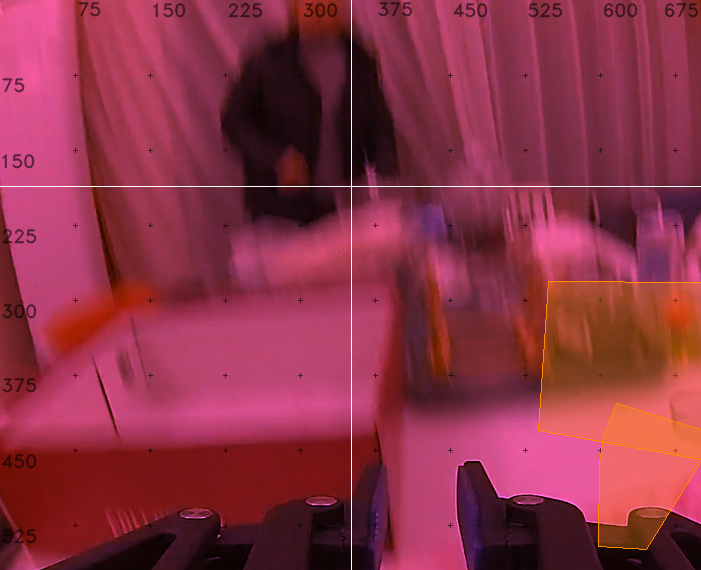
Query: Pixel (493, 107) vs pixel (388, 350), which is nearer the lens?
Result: pixel (388, 350)
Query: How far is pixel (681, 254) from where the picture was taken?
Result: roughly 61.8 cm
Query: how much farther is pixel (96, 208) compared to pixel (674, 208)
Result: roughly 43.8 cm
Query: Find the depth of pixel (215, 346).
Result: roughly 54.8 cm
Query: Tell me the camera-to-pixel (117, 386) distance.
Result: roughly 50.1 cm
